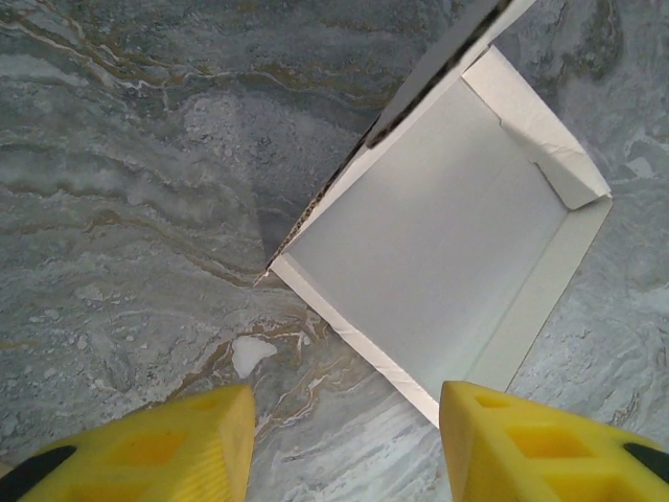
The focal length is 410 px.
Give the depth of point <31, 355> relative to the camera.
Close to 6.5 in.

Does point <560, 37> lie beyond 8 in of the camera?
yes

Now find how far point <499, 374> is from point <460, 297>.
Close to 2.1 in.

